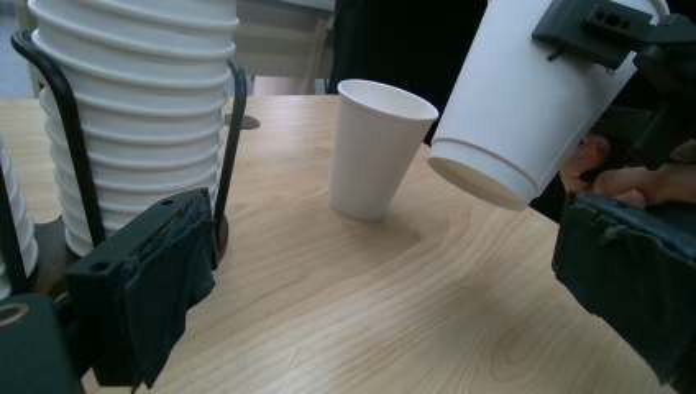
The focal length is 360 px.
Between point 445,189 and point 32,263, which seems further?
point 445,189

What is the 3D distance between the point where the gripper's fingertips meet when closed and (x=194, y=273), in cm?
5.6

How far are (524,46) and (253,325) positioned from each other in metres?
0.212

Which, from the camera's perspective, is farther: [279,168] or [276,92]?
[276,92]

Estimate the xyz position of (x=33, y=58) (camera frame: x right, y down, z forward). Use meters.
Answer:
(-0.129, -0.057, 0.146)

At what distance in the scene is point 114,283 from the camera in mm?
58

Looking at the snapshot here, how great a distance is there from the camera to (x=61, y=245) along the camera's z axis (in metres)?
0.213

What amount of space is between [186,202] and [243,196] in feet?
0.804

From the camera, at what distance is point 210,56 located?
0.168 m

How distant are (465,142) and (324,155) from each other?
0.267 metres

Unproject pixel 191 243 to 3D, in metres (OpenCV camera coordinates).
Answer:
(-0.035, 0.011, 0.079)

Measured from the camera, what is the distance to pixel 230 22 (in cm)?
17.4

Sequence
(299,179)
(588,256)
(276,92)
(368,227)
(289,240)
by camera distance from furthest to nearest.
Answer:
(276,92), (299,179), (368,227), (289,240), (588,256)

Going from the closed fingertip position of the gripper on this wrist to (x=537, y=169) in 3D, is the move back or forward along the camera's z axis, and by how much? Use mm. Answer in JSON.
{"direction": "forward", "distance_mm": 65}

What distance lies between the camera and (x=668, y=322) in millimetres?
64

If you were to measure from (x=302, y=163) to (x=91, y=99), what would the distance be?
25.6cm

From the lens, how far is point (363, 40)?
1504 mm

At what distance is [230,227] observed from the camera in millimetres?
283

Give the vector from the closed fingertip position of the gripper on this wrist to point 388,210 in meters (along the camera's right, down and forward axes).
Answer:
(0.032, 0.009, 0.252)

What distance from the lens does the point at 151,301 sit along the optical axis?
6.6cm

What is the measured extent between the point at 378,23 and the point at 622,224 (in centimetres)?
158.9

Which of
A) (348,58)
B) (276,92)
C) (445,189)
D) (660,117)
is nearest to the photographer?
(660,117)

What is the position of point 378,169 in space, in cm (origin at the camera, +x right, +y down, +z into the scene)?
(2.8, -2.2, 30.3)

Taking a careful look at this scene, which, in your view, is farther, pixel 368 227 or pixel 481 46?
pixel 368 227

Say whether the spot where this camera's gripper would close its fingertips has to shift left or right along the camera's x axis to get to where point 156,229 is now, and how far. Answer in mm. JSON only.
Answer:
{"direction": "left", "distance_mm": 48}

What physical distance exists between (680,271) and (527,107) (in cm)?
12.7

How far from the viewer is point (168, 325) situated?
72mm
